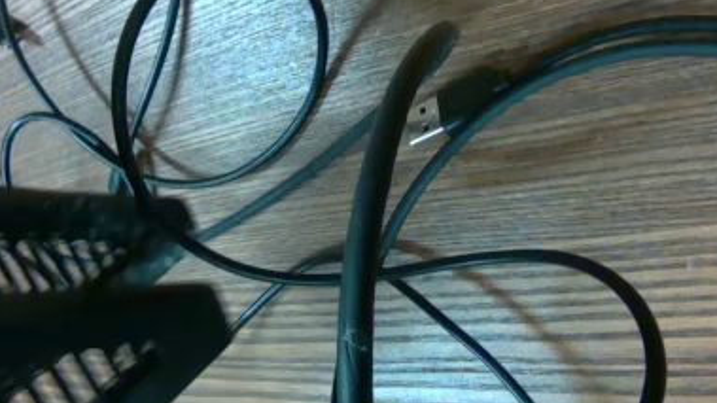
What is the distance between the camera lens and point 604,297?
0.18 m

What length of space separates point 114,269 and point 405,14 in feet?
0.36

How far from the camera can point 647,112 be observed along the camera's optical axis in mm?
159

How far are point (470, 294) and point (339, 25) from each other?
9.6cm

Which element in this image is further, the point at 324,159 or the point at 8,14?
the point at 8,14

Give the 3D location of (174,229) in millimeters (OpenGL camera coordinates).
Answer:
(-50, -8, -167)

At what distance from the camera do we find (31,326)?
105mm

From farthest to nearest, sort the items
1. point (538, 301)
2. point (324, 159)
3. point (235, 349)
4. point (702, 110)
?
point (235, 349), point (324, 159), point (538, 301), point (702, 110)

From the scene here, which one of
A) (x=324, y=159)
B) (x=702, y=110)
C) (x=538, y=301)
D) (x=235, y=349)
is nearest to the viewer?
(x=702, y=110)

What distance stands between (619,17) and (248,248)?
15.3 centimetres

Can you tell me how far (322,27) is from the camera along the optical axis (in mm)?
197

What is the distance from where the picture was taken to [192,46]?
0.23 meters

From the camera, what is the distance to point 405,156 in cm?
19.6

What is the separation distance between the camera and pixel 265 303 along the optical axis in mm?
245

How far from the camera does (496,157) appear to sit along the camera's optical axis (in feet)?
0.60

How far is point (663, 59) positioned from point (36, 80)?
25.6cm

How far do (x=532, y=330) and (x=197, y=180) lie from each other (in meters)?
0.14

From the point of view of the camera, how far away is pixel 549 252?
0.596 ft

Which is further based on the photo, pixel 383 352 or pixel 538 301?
pixel 383 352

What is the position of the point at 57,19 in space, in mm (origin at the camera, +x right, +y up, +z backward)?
(-128, 77, -261)

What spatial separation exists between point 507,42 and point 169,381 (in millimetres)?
124

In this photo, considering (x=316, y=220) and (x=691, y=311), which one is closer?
(x=691, y=311)

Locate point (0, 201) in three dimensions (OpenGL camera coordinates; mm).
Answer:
(-88, 0, -150)
